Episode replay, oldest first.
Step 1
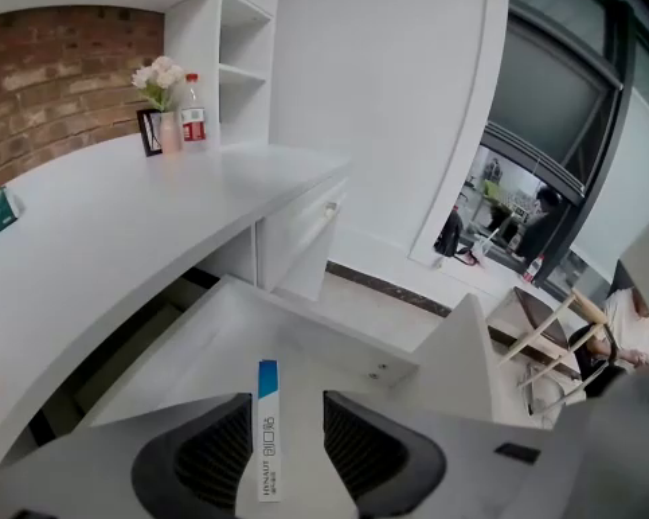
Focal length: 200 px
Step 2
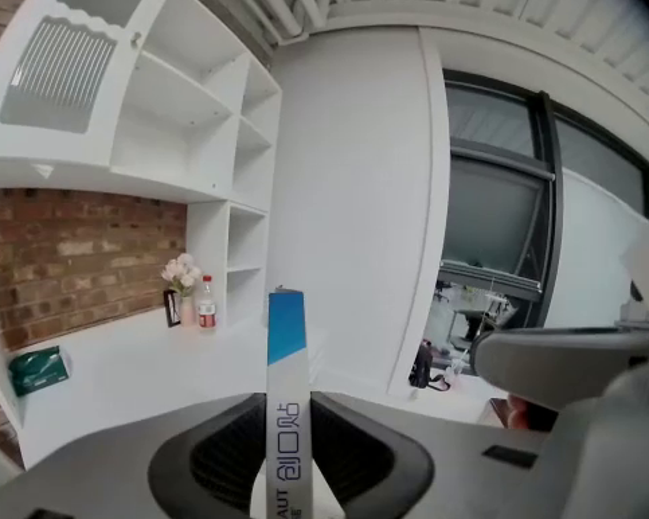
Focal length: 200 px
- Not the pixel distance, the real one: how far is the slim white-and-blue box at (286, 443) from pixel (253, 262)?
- Somewhere around 94.8 cm.
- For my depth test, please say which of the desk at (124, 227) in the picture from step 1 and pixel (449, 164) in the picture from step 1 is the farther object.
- Pixel (449, 164) in the picture from step 1 sits farther back.
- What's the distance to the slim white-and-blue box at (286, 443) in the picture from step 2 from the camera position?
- Around 7.2 cm.
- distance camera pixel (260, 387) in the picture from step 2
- 44.7 cm, roughly.
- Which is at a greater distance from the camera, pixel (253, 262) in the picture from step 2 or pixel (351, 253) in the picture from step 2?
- Pixel (351, 253) in the picture from step 2.
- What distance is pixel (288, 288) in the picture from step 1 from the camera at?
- 115.3 cm or so.
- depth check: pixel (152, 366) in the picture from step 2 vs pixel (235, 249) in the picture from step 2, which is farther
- That would be pixel (235, 249) in the picture from step 2.
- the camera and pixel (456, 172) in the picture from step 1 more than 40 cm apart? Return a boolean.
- true
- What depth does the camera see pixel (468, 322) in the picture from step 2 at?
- Estimated at 137.9 cm.
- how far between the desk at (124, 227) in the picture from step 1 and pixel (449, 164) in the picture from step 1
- 115.9 cm
